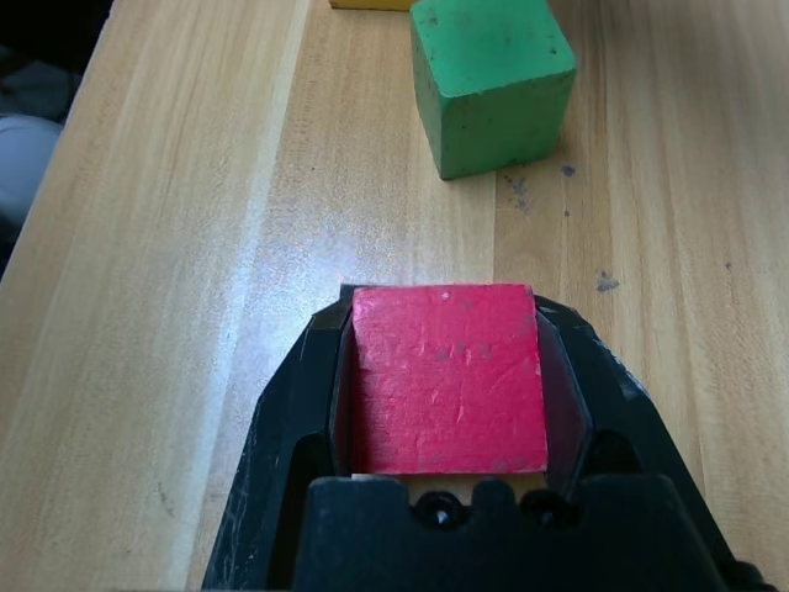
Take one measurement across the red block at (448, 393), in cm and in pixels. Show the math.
Real size ≈ 4.0 cm
Edges: (446, 286), (450, 474)
Apparent size = √((450 - 446)² + (474 - 286)²) = 188 px
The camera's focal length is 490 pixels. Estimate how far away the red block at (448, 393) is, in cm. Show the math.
Distance = focal length × real size / apparent size = 490 × 4.0 / 188 = 10.4 cm
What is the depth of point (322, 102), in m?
0.188
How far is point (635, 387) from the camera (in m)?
0.085
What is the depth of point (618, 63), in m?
0.184
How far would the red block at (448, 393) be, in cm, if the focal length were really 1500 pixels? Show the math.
Distance = focal length × real size / apparent size = 1500 × 4.0 / 188 = 31.9 cm
